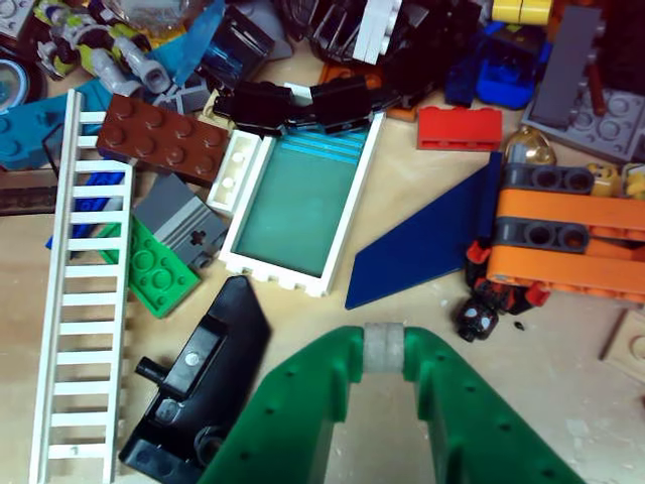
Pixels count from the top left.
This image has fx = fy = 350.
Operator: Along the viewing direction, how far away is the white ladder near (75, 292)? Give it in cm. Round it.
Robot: 10 centimeters
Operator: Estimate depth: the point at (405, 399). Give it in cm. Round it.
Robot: 8 centimeters
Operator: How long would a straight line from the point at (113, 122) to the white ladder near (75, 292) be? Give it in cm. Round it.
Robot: 5 centimeters
